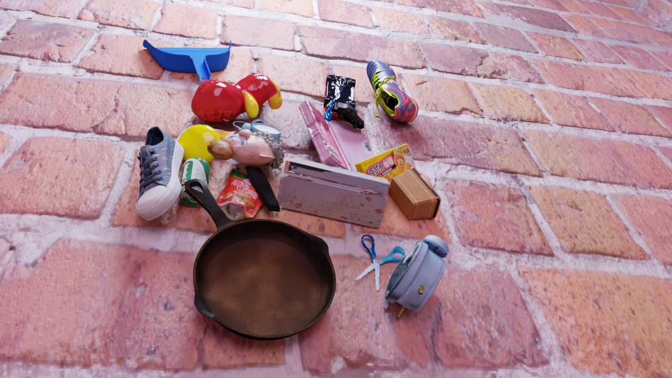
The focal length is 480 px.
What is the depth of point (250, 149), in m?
0.96
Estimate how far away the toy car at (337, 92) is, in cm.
129.5
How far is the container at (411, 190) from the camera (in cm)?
102.6
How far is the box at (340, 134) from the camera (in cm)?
113.3
